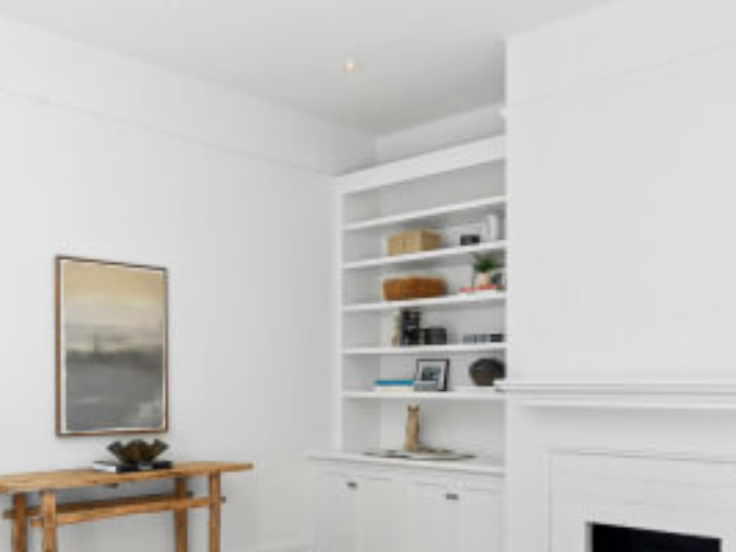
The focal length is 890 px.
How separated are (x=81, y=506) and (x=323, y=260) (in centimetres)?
218

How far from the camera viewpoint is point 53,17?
4.42 meters

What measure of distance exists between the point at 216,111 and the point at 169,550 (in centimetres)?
245

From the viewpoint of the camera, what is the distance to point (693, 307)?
3.66 m

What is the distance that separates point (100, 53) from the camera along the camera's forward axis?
476cm

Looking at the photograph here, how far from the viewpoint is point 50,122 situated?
4560mm

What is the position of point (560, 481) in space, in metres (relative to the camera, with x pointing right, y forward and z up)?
(0.90, 3.99, -0.96)

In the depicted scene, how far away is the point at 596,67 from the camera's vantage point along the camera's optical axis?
4.10 m

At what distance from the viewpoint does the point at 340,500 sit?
17.3ft

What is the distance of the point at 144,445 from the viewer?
14.6ft

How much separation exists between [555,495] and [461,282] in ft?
5.80

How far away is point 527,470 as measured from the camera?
13.5 feet

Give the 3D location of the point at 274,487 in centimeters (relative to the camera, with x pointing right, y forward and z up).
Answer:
(-56, 528, -129)

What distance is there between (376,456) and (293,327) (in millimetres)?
962

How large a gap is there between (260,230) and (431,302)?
1.12m

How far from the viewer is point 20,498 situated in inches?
162

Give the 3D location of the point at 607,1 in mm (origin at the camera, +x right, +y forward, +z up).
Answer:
(1070, 4064, 1179)

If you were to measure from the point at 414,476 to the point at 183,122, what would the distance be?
90.7 inches
